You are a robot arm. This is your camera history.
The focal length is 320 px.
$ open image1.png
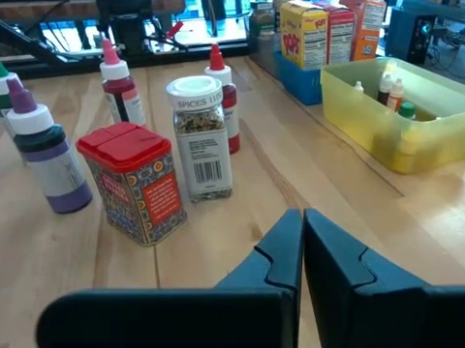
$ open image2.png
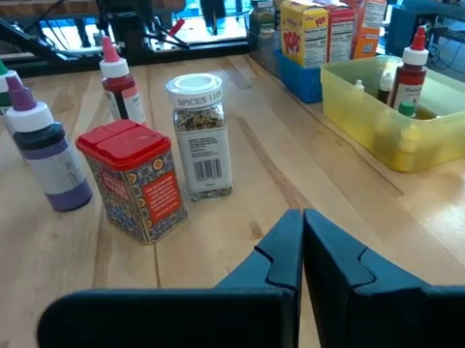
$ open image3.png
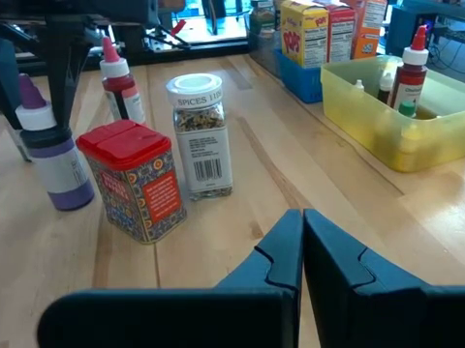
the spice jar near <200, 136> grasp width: 4.1 centimetres
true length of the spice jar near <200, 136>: 11.1 centimetres
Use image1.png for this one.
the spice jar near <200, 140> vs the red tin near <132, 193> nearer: The red tin
